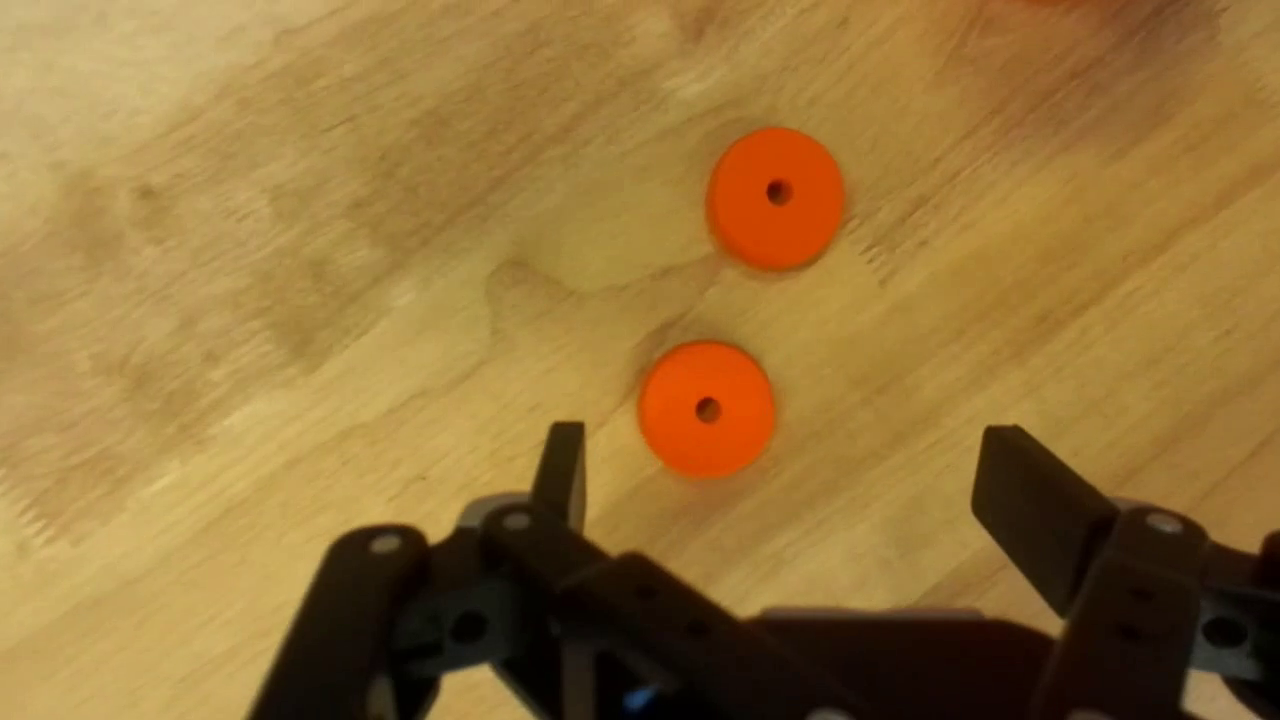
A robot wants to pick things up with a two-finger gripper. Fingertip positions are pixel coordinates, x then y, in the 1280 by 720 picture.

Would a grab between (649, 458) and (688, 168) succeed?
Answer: No

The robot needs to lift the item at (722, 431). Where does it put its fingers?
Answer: [[661, 505], [741, 310]]

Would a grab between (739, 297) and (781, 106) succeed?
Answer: Yes

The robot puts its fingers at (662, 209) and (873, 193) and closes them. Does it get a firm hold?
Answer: Yes

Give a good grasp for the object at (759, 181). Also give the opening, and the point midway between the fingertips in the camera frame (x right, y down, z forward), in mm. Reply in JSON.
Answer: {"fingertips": [[706, 114], [829, 289]], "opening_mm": 59, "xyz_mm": [34, -44, 202]}

